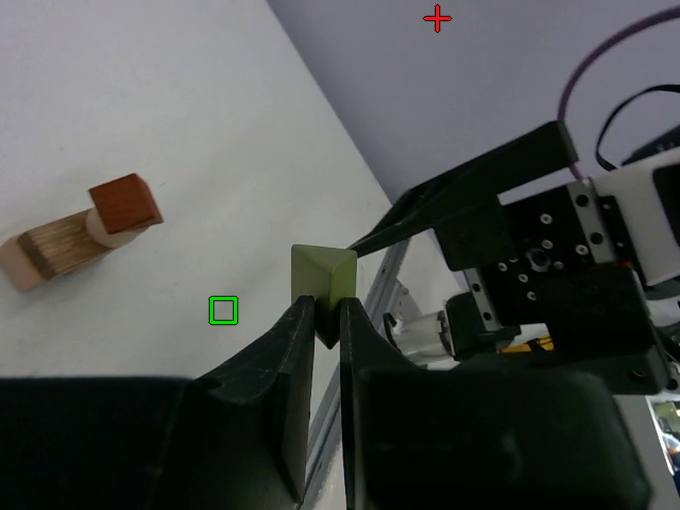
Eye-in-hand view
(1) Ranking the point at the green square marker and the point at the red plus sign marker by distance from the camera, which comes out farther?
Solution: The point at the red plus sign marker
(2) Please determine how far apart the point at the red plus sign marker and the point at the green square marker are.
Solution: Roughly 53.0 cm
